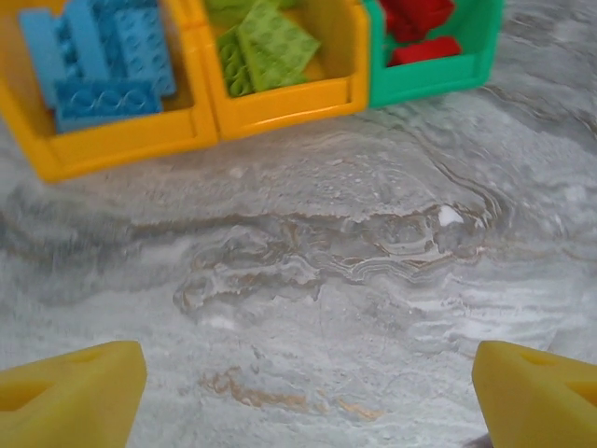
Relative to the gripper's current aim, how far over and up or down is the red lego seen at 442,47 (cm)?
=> Move 12.0 cm right and 7.5 cm up.
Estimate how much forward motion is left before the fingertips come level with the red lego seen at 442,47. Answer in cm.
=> 29.3 cm or so.
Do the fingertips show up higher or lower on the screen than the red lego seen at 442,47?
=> In the image, the fingertips appear lower than the red lego seen at 442,47.
